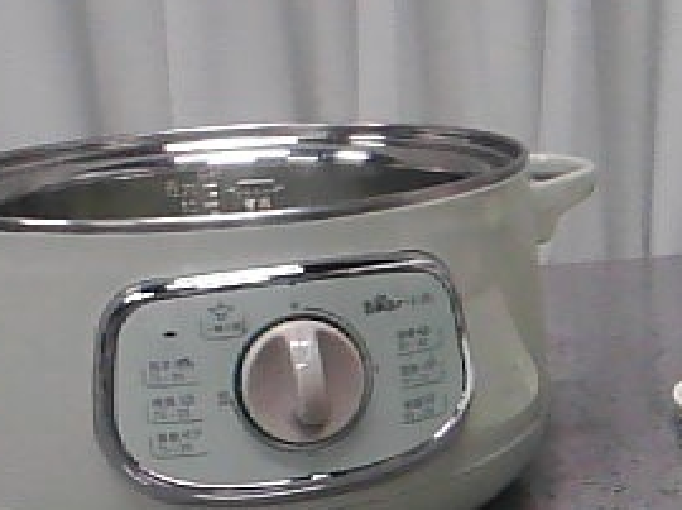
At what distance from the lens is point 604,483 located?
495 millimetres

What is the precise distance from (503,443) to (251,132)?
0.771 feet

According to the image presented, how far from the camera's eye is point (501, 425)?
1.428 ft

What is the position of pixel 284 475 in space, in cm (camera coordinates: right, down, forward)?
(-1.8, 6.9, 38.5)

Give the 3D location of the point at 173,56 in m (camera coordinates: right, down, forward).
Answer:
(-0.108, -0.127, 0.825)

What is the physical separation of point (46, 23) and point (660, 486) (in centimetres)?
52.3

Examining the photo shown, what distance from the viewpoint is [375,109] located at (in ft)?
2.768

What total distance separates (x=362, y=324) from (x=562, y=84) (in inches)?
19.63

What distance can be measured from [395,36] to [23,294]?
483 millimetres

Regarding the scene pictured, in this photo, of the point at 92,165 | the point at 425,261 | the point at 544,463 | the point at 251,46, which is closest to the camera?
the point at 425,261

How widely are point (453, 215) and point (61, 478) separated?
5.95 inches

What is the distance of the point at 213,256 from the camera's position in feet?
1.249

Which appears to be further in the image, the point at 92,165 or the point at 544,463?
the point at 92,165

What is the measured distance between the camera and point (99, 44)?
850mm

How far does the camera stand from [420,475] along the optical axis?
1.336ft

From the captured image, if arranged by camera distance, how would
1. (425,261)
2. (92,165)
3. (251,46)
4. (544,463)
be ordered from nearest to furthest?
(425,261) < (544,463) < (92,165) < (251,46)

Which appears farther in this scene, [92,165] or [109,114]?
[109,114]

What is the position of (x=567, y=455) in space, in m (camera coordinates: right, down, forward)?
(0.096, 0.086, 0.526)

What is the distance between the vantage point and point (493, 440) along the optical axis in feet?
1.421

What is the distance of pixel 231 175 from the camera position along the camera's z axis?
1.967 ft

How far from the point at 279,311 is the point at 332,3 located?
0.505 m

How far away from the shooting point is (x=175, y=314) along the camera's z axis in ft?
1.239
